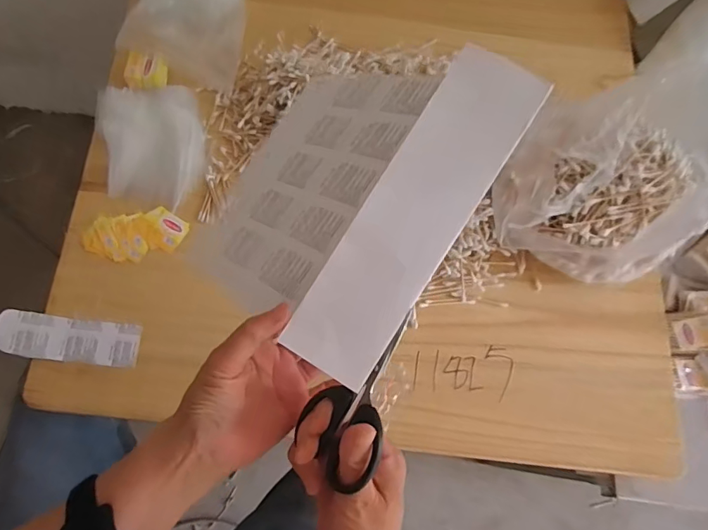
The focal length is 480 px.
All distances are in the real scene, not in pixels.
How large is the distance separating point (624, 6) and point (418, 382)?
672mm

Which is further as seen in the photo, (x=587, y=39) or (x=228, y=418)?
(x=587, y=39)

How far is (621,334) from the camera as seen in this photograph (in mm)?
632

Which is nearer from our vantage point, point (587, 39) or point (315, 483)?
point (315, 483)

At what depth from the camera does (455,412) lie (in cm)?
58.4

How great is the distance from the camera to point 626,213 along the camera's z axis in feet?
1.917

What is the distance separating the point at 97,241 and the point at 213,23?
13.50 inches

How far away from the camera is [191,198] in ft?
2.015

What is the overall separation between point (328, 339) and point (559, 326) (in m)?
0.433

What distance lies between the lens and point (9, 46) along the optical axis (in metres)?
1.072

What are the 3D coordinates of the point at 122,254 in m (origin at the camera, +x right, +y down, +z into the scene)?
(-0.295, -0.013, 0.580)

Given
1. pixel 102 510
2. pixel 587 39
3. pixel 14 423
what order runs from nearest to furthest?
pixel 102 510 → pixel 14 423 → pixel 587 39

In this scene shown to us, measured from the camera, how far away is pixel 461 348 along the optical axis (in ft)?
1.997

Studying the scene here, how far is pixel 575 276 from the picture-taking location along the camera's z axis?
604 mm

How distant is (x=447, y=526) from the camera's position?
0.958 metres

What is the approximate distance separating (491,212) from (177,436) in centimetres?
46.1

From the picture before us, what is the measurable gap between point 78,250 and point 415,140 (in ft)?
1.526

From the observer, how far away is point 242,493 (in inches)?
36.78

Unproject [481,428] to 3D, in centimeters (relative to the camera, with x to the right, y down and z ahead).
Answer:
(14.9, 19.8, 58.9)

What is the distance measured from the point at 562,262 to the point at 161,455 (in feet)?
1.631

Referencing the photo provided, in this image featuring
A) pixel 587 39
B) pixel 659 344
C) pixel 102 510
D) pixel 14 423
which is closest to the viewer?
pixel 102 510

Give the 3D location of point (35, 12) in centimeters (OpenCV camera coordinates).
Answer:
(-75.1, -59.2, 108.9)

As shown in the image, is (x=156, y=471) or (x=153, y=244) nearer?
(x=156, y=471)
